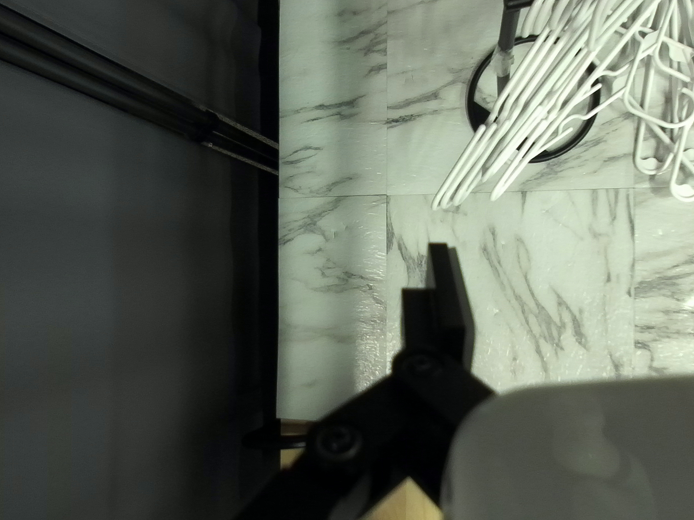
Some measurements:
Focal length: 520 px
**Question:** Compute the depth of the point at (70, 450) in camera coordinates.
**Answer:** 54.4 cm

**Question:** What depth would a depth sensor at the camera report for the point at (92, 470)?
**Answer:** 56.6 cm

**Question:** Estimate depth: the point at (424, 178).
**Answer:** 69.8 cm

**Question:** what depth is the point at (403, 251) at
**Answer:** 70.3 cm

**Question:** Can you tell how far the point at (584, 287) is from the camera?
**Answer:** 63.3 cm

**Question:** Depth to the point at (619, 266), please.
**Answer:** 62.1 cm

**Question:** Tell me if the point at (687, 254) is nearer to the camera than 100 cm.
**Answer:** Yep

